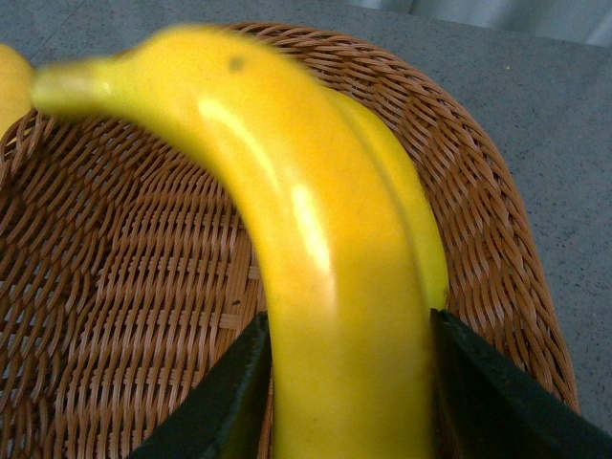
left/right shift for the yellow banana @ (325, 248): Left 0.4 cm.
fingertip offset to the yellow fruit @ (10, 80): Left 20.1 cm / up 3.3 cm / forward 18.5 cm.
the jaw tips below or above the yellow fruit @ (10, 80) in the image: Below.
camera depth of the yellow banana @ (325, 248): 8.3 cm.
